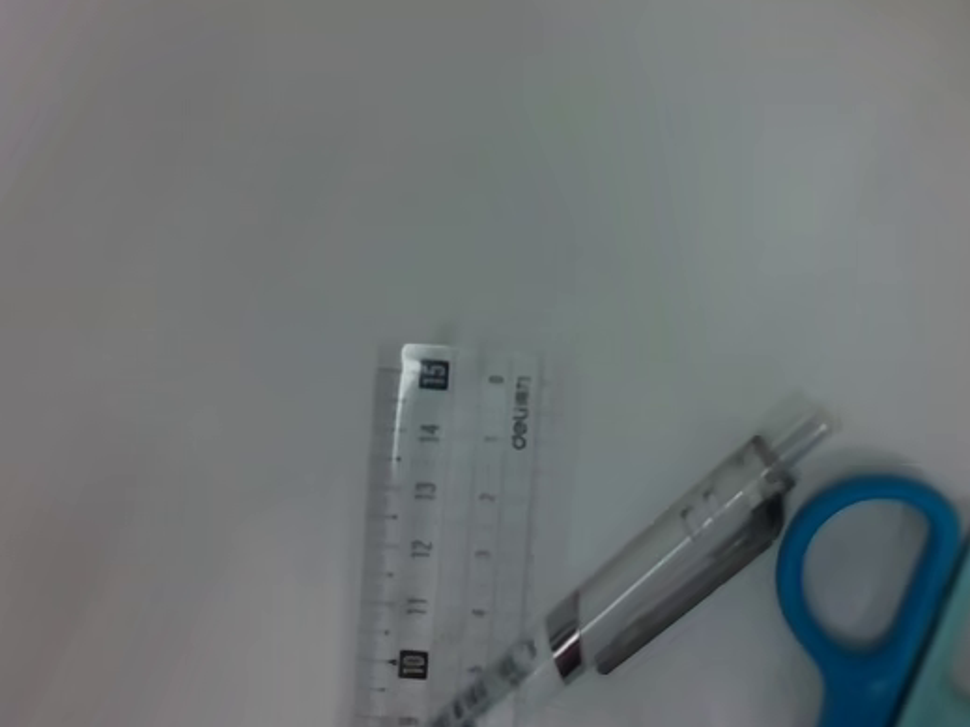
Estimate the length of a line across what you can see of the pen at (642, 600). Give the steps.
True span ≈ 1.5 cm
Opposite edges: (607, 560), (667, 627)
Span in pixels = √((667 - 607)² + (627 - 560)²) = 90 px
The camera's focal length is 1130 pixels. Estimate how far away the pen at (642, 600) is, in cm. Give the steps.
Distance from the camera = focal length · true span / span in pixels = 1130 · 1.5 / 90 = 18.8 cm
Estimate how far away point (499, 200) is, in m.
0.208
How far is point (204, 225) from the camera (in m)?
0.217
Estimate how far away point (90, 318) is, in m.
0.220
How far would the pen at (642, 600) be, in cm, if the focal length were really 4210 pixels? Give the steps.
Distance from the camera = focal length · true span / span in pixels = 4210 · 1.5 / 90 = 70.2 cm
